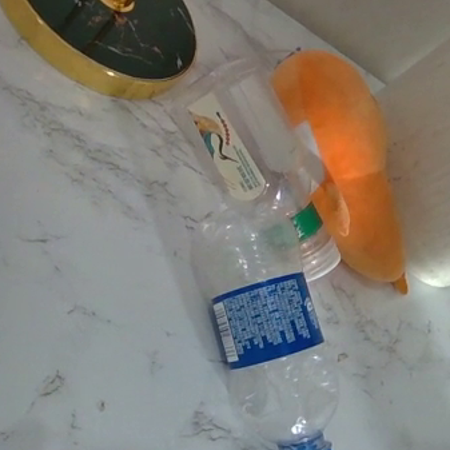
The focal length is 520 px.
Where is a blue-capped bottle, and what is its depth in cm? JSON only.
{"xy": [282, 381], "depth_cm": 27.3}
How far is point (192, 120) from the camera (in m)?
0.362
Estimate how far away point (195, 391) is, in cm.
28.8
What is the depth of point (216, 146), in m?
0.358
